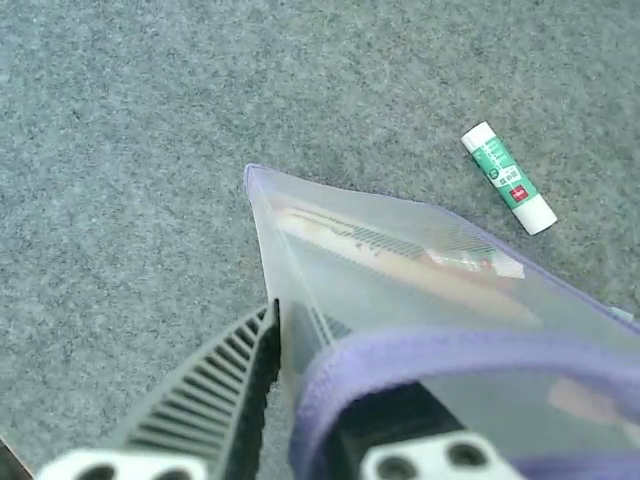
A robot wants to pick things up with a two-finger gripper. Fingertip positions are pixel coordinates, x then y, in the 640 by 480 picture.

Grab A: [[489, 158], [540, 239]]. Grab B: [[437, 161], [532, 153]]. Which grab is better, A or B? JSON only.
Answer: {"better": "B", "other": "finger_hits_object"}

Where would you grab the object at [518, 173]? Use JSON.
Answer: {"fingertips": [[479, 196], [524, 167]]}

